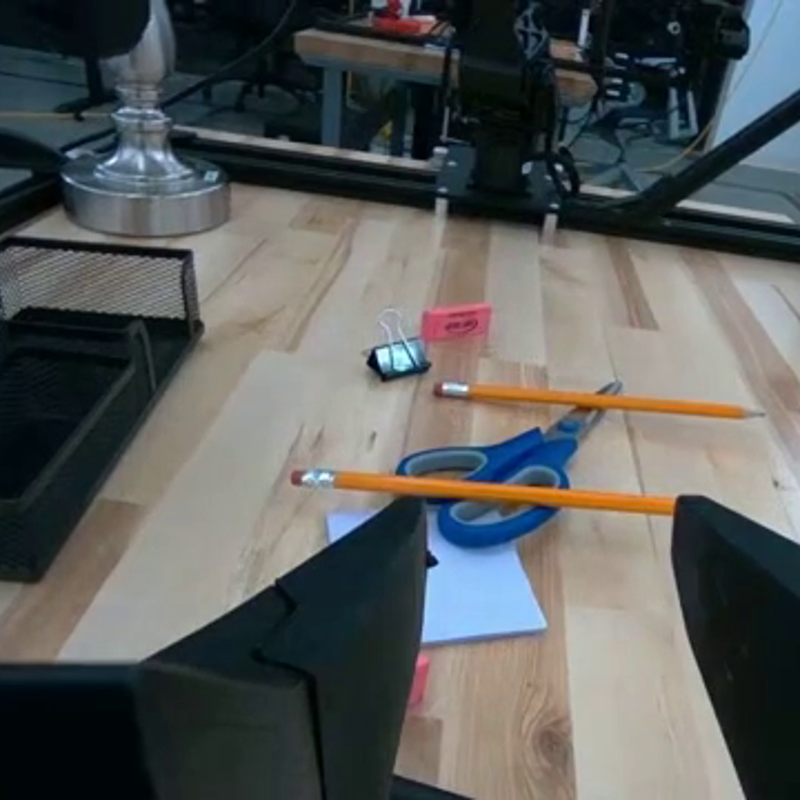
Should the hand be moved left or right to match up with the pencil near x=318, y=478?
Looks like left.

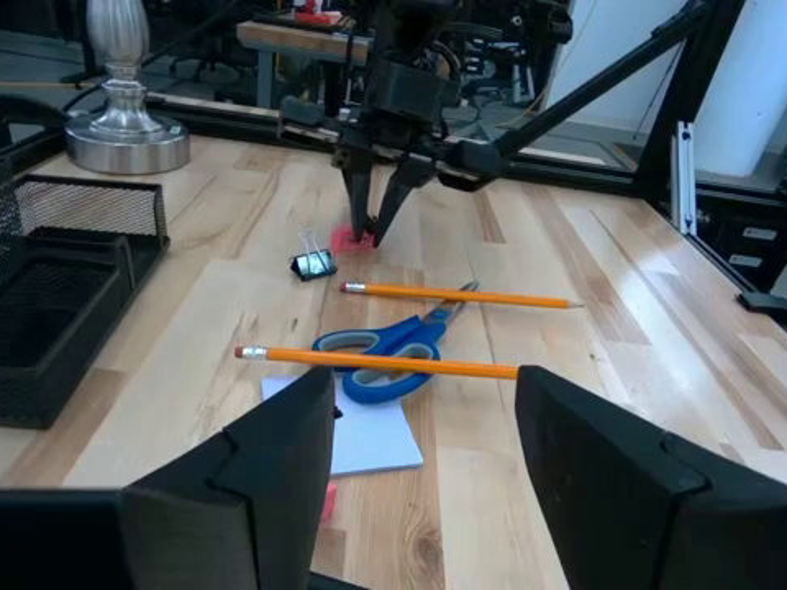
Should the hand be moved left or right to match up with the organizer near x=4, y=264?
Looks like left.

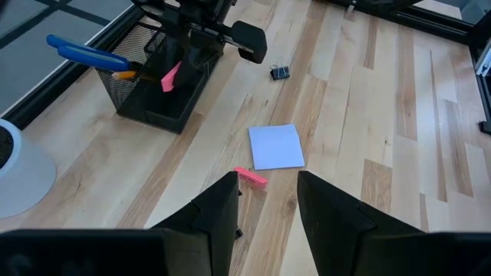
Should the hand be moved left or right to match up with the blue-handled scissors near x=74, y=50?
Looks like left.

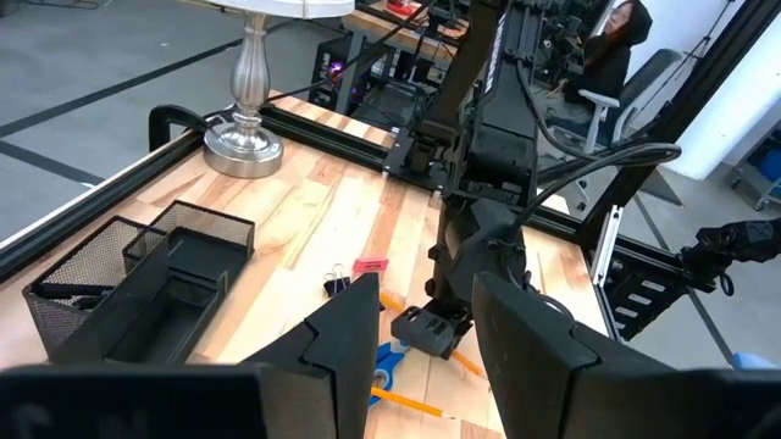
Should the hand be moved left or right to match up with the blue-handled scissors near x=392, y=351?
Looks like left.

